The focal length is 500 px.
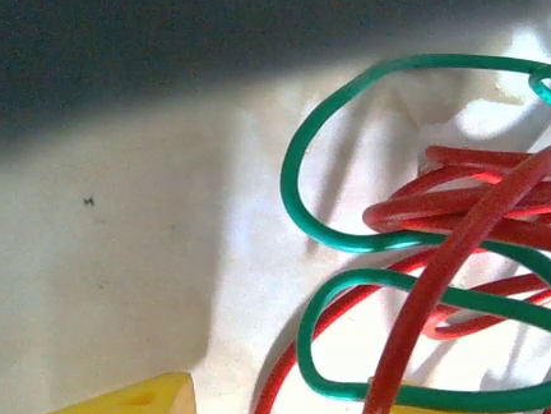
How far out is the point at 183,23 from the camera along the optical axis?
0.090 m

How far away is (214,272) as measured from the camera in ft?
0.321

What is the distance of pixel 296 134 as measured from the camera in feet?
0.332

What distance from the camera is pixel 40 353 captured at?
86 millimetres

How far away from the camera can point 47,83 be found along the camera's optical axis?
82mm

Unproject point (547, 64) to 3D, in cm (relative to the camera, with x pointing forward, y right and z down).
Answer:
(11.8, 6.4, -3.3)

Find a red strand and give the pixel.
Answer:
(438, 329)

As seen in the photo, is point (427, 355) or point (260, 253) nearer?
point (260, 253)

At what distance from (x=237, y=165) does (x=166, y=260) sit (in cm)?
2.2

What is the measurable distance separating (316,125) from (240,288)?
0.036 meters

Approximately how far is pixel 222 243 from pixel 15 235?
3.6cm

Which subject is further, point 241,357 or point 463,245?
point 241,357

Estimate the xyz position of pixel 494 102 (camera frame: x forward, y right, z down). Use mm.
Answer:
(123, 54, -26)

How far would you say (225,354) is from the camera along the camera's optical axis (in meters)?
0.101

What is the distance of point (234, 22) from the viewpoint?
3.70 inches

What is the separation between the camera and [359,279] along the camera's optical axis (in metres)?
0.096

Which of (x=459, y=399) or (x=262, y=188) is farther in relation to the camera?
(x=262, y=188)

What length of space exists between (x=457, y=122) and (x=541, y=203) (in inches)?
2.13
